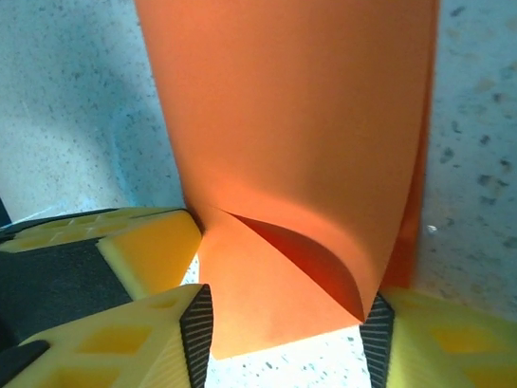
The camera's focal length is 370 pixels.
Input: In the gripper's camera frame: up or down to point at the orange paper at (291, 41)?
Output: Up
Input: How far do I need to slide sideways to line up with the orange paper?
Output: Right: 0.1 centimeters
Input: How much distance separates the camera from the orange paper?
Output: 8.6 centimeters
